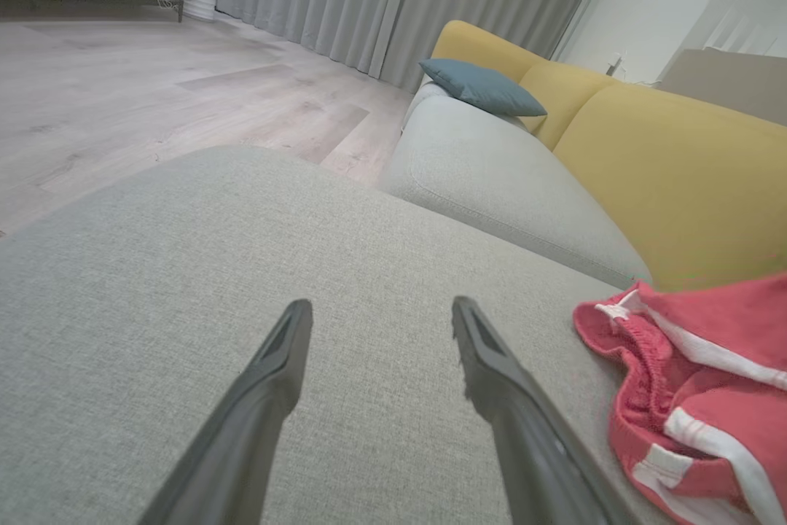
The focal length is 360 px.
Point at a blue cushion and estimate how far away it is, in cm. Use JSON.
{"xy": [482, 88], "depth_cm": 151.2}
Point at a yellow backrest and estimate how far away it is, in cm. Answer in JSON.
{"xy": [678, 160], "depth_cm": 80.0}
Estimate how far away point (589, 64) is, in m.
2.233
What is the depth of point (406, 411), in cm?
20.5
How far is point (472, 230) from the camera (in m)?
0.463
